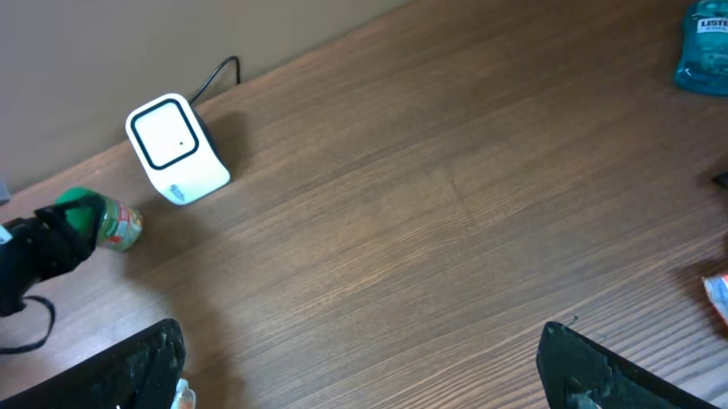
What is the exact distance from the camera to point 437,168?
49.0 cm

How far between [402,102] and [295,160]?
0.579 ft

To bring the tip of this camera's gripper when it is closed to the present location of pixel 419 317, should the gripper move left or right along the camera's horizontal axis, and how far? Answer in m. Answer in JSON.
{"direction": "right", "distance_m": 0.068}

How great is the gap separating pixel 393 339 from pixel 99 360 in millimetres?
381

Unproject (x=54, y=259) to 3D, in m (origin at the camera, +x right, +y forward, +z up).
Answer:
(-0.307, 0.366, -0.056)

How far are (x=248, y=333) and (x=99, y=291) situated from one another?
0.23 meters

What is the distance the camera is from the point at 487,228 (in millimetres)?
450

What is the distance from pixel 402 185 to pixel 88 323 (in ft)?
1.48

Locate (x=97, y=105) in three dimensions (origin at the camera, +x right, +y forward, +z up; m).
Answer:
(-0.378, 0.525, 0.142)

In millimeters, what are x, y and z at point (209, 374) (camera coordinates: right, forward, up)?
(-178, 433, -202)

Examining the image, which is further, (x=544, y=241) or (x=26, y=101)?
(x=26, y=101)

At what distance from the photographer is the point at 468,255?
0.44 meters

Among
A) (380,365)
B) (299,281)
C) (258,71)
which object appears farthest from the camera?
(258,71)

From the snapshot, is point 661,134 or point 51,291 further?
point 51,291

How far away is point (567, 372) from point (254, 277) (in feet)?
1.42

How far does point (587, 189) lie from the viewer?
1.477 ft

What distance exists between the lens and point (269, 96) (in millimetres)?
578

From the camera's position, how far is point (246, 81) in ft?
1.97

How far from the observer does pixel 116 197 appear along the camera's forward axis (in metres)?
0.55

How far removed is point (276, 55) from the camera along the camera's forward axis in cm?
58.6

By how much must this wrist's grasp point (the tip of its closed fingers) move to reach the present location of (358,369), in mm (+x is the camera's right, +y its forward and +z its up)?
(-2, 317, -151)

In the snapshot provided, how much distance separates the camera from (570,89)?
19.92 inches

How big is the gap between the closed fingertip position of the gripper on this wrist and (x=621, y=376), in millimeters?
56

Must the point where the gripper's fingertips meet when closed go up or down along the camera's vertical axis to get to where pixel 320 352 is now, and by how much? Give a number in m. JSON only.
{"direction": "down", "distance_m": 0.137}

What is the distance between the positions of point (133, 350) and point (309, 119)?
1.641ft

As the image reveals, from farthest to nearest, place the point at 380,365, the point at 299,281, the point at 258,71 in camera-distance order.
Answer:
1. the point at 258,71
2. the point at 299,281
3. the point at 380,365
